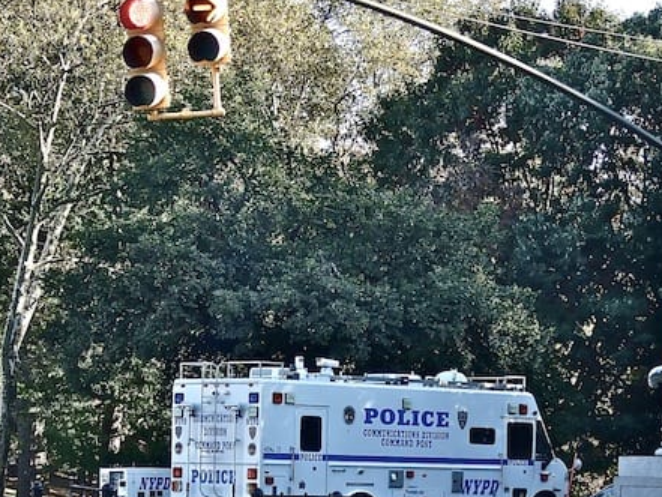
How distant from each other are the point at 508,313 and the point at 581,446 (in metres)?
8.34

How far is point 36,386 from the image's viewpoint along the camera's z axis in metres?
61.5

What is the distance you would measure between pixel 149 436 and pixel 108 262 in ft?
29.2

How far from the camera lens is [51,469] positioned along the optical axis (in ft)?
253

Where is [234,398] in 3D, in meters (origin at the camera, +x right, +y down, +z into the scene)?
(-1.87, 2.93, 40.83)

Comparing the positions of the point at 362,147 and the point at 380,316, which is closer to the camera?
the point at 380,316

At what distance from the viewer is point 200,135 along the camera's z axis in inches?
2149

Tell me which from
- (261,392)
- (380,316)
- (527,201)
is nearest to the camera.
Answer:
(261,392)

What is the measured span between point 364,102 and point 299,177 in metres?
13.9

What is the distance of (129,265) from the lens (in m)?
52.5

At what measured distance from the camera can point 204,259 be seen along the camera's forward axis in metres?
51.2

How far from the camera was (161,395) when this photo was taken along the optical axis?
58968 millimetres

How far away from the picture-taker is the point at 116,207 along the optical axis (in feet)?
183

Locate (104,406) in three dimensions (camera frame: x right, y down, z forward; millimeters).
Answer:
(-6794, 4723, 62684)

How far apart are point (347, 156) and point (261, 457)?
27.8 metres

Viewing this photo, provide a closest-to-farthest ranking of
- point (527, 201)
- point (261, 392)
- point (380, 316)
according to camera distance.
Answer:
point (261, 392) → point (380, 316) → point (527, 201)

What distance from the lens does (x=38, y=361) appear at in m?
63.0

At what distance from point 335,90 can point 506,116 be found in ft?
21.8

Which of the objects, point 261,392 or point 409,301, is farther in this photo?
point 409,301

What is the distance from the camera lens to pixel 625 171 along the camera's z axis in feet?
198

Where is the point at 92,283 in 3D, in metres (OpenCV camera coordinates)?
(-6.12, 0.88, 53.65)

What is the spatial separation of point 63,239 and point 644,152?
1666 centimetres

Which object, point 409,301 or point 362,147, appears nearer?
point 409,301
